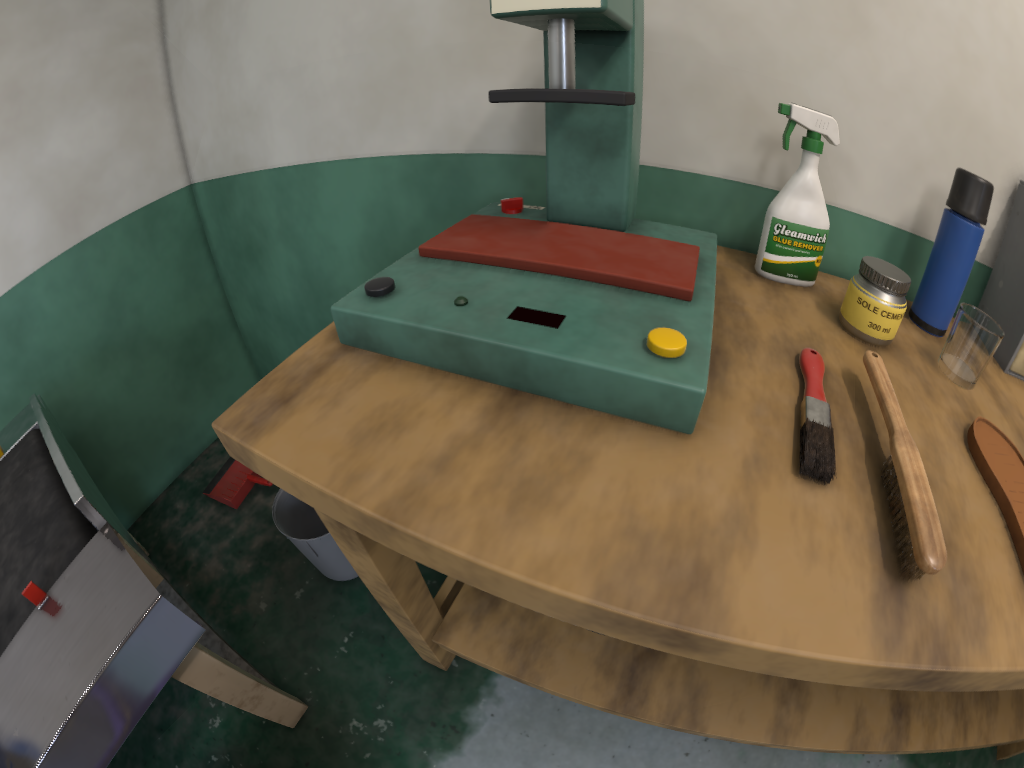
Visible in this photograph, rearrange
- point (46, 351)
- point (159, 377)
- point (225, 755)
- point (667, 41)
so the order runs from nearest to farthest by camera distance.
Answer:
point (667, 41) < point (225, 755) < point (46, 351) < point (159, 377)

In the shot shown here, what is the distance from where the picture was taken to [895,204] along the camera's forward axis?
48.2 centimetres

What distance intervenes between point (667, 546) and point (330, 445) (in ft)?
0.909

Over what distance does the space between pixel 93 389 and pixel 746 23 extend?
196.6 cm

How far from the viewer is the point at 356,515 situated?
309 mm

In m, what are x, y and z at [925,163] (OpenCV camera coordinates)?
(0.669, -0.357, 0.412)

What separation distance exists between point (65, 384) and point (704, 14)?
75.20 inches

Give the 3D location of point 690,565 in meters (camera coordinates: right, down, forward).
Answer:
(0.116, 0.118, 0.252)

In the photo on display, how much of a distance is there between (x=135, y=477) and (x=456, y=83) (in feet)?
5.624

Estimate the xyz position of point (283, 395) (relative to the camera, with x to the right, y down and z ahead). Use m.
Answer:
(-0.232, 0.012, 0.402)

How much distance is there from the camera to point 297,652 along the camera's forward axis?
3.063 ft

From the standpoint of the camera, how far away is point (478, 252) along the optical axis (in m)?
0.490

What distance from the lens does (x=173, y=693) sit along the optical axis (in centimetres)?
75.9

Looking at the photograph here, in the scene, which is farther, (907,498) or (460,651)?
(460,651)

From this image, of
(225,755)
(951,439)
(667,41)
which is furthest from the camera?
(225,755)

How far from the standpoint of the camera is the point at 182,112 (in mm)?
991

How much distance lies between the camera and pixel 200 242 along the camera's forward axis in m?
1.304

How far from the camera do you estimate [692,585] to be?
240 millimetres

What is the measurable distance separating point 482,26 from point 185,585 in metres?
1.715

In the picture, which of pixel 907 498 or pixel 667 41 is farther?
pixel 667 41

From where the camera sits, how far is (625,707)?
647 millimetres

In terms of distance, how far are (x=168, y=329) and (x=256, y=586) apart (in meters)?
0.981
